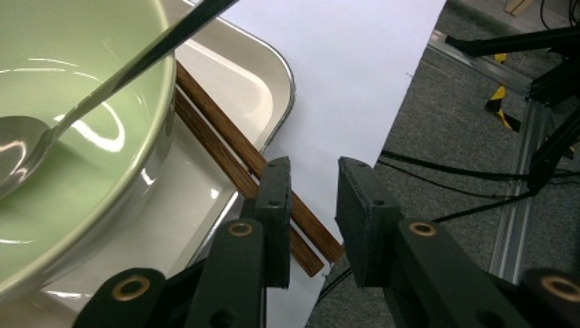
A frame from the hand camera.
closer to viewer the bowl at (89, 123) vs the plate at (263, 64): the bowl
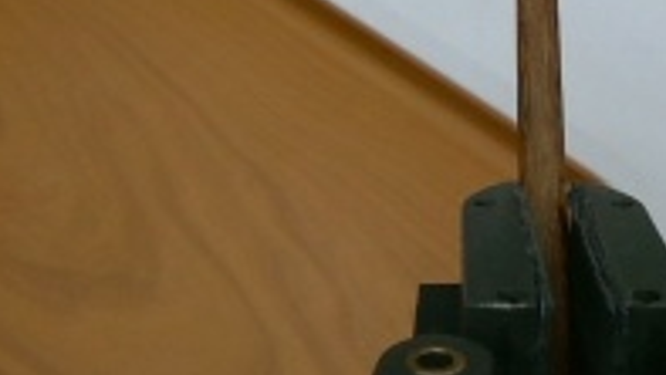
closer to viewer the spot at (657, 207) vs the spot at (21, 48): the spot at (657, 207)
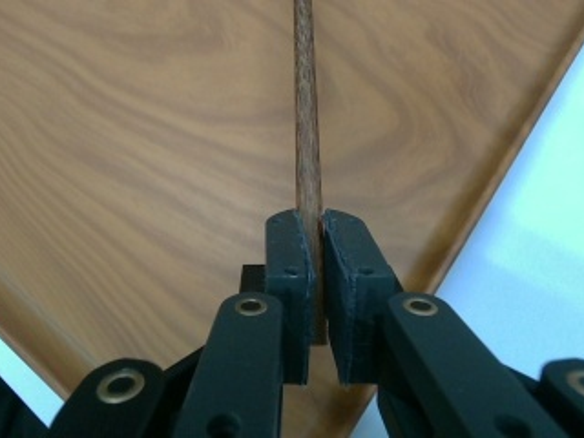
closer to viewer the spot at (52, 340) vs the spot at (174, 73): the spot at (52, 340)
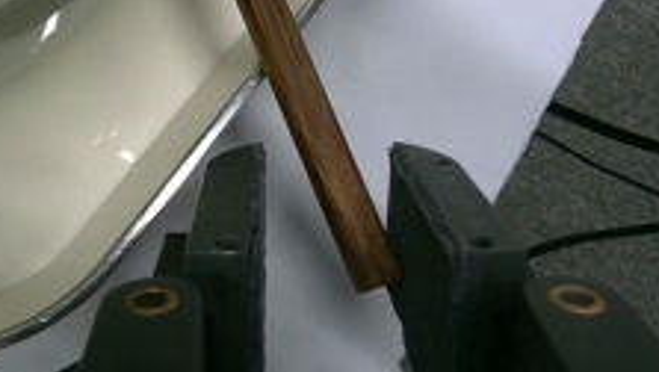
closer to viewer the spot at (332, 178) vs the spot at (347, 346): the spot at (332, 178)
